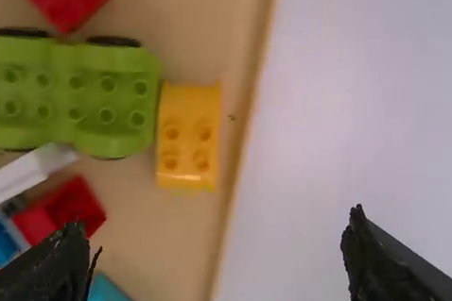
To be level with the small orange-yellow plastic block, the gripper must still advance 10.1 centimetres.
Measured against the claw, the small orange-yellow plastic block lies left.
